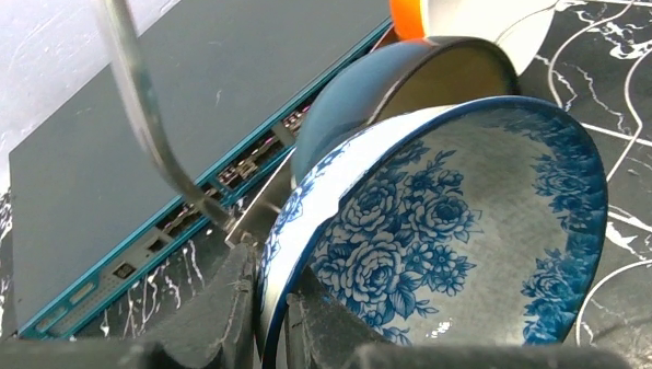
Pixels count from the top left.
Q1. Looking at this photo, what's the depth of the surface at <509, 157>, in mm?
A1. 153

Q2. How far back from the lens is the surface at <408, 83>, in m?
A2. 0.188

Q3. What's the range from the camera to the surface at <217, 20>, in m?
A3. 0.495

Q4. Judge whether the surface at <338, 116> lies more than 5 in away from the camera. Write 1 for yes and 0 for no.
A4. 1

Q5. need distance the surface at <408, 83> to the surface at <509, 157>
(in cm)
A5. 5.3

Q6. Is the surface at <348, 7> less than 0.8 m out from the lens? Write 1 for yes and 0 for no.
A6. 1

